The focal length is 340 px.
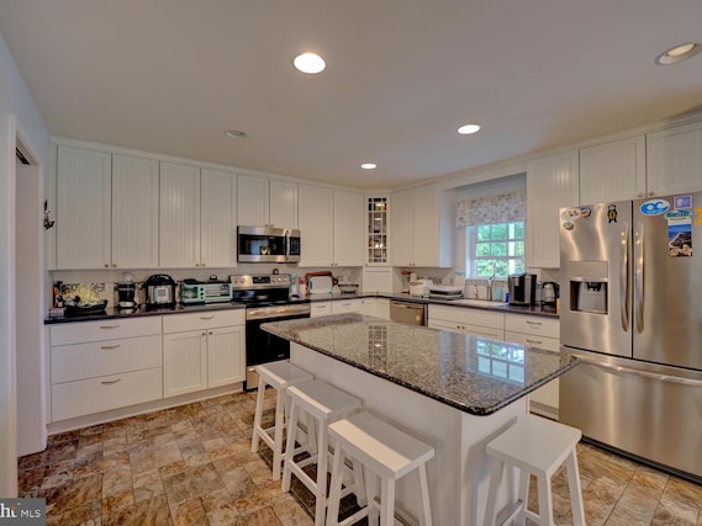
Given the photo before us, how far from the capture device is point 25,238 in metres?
2.42

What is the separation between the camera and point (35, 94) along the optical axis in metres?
2.18

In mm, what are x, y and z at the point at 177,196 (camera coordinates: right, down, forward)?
(-1756, -673, 3504)

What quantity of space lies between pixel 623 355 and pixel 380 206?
329 centimetres

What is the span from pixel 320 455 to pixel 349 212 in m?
3.49

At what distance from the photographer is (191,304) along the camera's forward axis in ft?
11.5

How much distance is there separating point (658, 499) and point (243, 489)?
2.38 m

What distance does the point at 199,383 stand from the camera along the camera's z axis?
3.29 meters

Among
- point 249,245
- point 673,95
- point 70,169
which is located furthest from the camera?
point 249,245

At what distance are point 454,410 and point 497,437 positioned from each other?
233 mm

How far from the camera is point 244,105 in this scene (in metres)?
2.31

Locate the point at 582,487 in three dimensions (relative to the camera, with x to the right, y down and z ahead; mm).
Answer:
(1392, 1348, 2048)

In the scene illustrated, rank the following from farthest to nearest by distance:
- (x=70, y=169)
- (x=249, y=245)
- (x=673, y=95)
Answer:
(x=249, y=245) → (x=70, y=169) → (x=673, y=95)

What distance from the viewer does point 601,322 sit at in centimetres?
244

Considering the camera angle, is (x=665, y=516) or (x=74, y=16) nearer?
(x=74, y=16)

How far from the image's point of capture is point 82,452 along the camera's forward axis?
244 cm

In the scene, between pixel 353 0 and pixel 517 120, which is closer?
pixel 353 0

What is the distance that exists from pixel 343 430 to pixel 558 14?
1990 mm

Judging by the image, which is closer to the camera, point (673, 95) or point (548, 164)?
point (673, 95)

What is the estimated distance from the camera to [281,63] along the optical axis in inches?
71.9

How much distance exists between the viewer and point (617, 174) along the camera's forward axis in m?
2.77

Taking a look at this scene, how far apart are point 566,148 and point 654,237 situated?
3.95 feet

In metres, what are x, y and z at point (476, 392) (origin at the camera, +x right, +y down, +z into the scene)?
(0.45, 0.46, 1.22)
